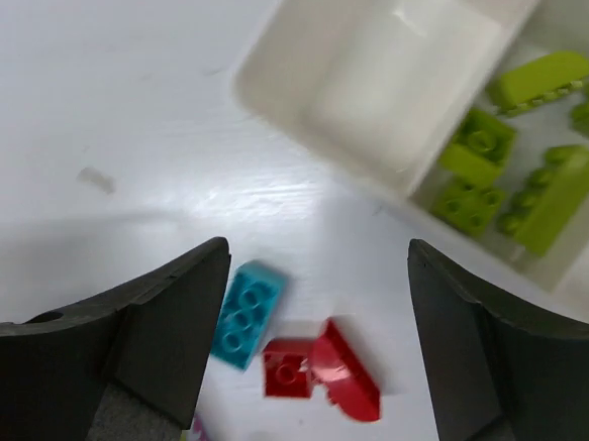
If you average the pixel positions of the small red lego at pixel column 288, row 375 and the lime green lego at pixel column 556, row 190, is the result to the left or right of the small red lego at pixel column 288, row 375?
right

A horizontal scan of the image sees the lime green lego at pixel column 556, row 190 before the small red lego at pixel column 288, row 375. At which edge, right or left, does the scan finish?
left

